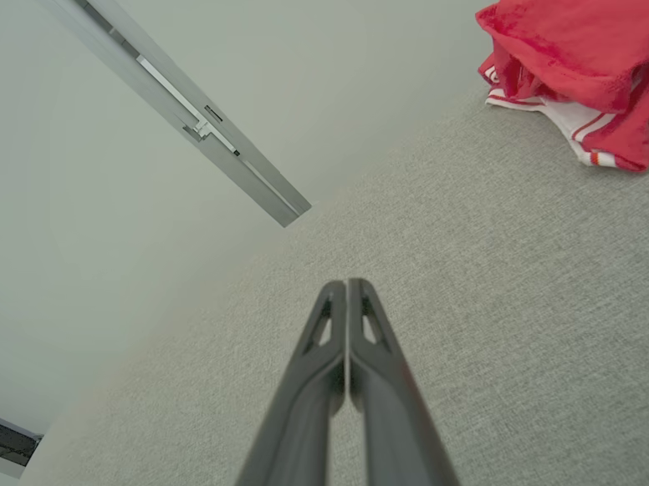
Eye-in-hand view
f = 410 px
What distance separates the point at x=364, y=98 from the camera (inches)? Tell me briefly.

Depth: 28.5 inches.

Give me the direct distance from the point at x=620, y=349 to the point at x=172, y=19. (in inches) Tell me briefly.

Around 28.0 inches, point to point.

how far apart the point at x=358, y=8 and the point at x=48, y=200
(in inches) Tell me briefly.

Roughly 25.8 inches.

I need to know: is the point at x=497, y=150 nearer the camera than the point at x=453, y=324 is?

no

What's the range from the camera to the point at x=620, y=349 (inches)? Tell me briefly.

Depth: 6.3 inches.

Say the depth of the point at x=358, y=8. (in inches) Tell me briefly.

25.7 inches, roughly.

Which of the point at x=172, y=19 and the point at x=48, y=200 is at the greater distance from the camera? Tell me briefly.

The point at x=48, y=200.

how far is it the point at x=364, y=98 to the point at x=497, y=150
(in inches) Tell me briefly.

Just about 18.3 inches.

